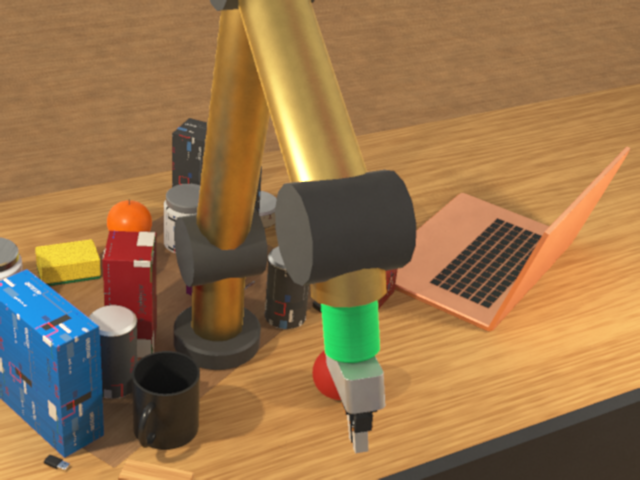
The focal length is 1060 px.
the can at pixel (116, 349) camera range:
145 centimetres
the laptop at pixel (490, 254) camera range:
186 centimetres
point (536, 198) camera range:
206 centimetres
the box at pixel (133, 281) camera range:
150 centimetres
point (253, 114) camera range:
130 centimetres
